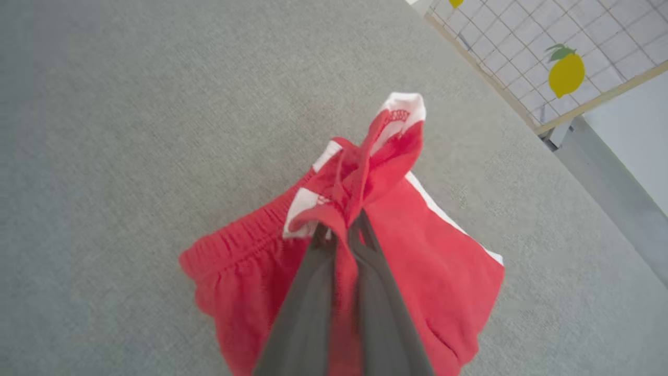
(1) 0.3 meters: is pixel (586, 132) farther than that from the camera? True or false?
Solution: True
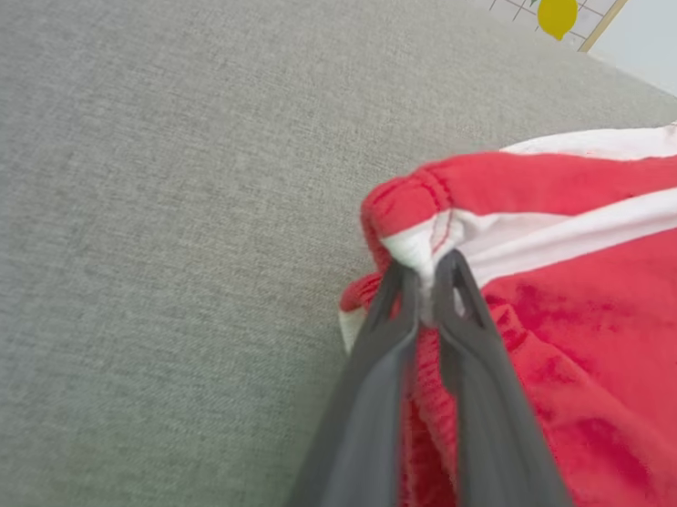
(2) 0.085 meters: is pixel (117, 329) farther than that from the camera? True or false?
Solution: True
